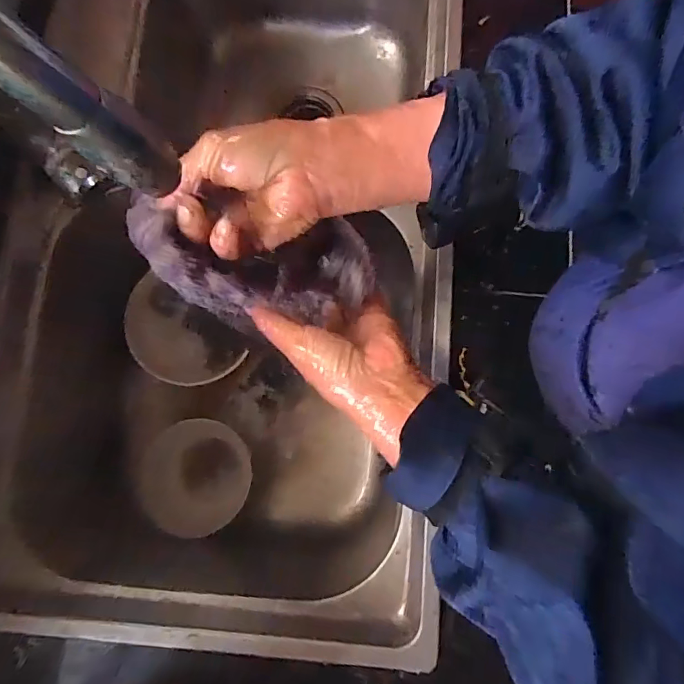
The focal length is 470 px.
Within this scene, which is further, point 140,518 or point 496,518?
point 140,518

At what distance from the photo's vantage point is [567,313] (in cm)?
31.6

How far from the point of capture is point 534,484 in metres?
0.259

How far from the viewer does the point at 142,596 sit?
418mm

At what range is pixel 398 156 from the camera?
0.282 m

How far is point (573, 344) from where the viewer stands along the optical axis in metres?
0.304

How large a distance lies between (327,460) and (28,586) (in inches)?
12.40

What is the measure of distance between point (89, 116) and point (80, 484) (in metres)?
0.448

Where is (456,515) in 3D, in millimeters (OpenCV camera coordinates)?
(66, 98, 270)

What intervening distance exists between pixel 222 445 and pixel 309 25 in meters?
0.597

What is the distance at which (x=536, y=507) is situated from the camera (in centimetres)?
24.8

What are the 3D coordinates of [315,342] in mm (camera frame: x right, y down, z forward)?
(-17, 0, 316)

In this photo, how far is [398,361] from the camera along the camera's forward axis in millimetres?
309

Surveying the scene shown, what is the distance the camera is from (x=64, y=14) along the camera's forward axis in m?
0.502

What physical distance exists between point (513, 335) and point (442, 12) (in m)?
0.343

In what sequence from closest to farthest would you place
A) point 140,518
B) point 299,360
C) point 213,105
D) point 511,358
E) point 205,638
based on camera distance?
point 299,360 → point 205,638 → point 511,358 → point 140,518 → point 213,105

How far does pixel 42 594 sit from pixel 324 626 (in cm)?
24.3

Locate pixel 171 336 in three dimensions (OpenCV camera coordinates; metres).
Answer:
(-0.203, -0.008, 0.569)

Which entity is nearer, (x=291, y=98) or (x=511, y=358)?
(x=511, y=358)

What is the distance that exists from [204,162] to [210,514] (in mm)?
408

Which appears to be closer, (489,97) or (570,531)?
(570,531)

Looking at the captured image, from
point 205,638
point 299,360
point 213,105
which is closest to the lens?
point 299,360

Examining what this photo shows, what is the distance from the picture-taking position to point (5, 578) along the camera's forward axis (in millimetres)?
426
